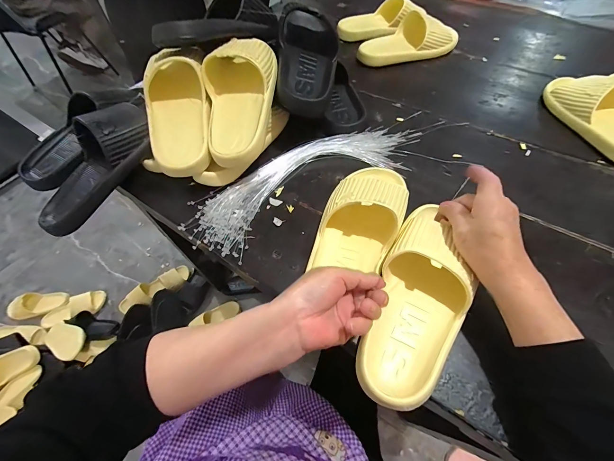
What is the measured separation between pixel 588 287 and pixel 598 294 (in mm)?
12

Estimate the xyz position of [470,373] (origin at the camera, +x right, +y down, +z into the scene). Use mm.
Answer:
(174, 153, 290)

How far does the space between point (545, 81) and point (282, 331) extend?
717mm

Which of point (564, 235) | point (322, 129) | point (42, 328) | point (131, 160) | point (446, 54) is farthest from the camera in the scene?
point (42, 328)

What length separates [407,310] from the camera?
310mm

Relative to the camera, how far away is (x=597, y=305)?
31.7 cm

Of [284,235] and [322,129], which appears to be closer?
[284,235]

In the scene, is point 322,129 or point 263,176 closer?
point 263,176

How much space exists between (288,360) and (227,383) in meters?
0.058

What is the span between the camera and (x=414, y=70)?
637 mm

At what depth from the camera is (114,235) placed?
1531 mm

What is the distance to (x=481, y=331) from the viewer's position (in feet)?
0.983

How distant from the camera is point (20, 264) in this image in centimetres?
151.6

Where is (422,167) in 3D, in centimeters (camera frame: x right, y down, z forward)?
(19.1, -10.4, 44.8)

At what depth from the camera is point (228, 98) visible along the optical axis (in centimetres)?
41.5

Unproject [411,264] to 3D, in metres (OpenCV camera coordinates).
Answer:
(0.128, 0.042, 0.330)

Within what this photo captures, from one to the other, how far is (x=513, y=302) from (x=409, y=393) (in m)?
0.129

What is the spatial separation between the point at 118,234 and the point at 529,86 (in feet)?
6.039

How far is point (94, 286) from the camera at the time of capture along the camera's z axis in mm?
1368

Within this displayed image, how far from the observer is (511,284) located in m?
0.251

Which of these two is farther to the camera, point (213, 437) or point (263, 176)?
point (213, 437)

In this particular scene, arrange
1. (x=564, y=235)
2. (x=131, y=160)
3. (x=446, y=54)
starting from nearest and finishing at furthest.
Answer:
(x=564, y=235), (x=131, y=160), (x=446, y=54)

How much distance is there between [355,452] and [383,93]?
2.296 ft
